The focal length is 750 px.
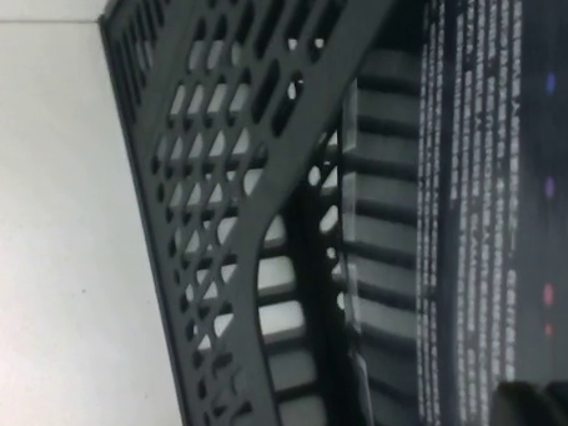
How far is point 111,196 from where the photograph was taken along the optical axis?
0.394 meters

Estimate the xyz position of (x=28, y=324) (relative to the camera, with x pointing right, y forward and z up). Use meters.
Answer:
(-0.121, 0.358, -0.053)

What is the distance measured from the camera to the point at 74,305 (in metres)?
0.370

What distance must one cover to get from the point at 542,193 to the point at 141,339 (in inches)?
11.72

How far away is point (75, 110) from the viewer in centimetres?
39.7

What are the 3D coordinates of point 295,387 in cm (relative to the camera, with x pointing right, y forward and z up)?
(0.4, 29.9, -7.0)

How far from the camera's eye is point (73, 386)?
359 millimetres

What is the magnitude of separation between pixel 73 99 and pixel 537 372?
13.13 inches

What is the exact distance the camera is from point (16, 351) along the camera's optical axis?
0.352m

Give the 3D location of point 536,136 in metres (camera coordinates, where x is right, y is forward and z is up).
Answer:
(0.038, 0.115, 0.012)

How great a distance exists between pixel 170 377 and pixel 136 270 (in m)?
0.058

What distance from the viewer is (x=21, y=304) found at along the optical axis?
1.178ft

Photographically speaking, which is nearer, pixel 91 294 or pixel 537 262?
pixel 537 262

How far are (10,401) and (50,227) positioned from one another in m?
0.085

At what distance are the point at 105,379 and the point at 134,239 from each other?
73mm

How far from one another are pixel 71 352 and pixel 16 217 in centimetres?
7.1

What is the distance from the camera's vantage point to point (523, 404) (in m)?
0.100

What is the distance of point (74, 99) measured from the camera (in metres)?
0.399

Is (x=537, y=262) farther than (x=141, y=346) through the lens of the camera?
No

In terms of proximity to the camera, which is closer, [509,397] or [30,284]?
[509,397]

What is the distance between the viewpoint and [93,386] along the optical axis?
36.4cm
